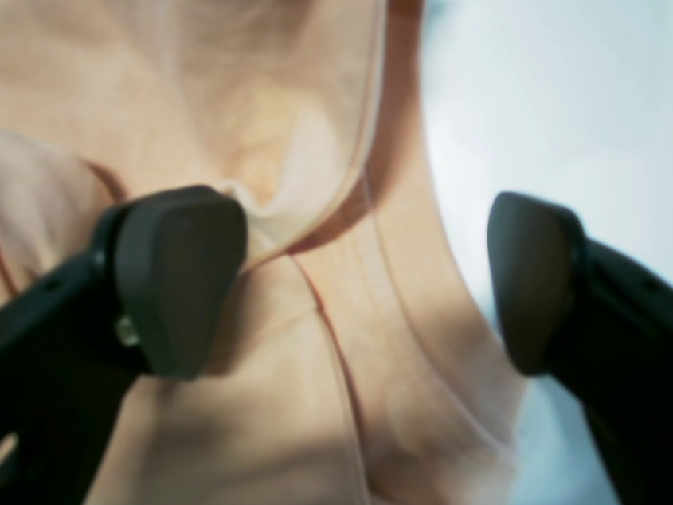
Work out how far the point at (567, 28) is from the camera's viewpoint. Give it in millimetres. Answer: The point at (567, 28) lies at roughly 112 mm from the camera.
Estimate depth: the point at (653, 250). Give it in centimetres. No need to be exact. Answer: The distance between the lens and the point at (653, 250) is 11 cm.
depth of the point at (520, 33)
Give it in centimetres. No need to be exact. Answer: The point at (520, 33) sits 11 cm from the camera.
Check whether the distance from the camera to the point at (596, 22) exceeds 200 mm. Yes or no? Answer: No.
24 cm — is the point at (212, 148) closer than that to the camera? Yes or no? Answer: Yes.
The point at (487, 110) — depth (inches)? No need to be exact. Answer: From the viewpoint of this photo, the point at (487, 110) is 5 in away.
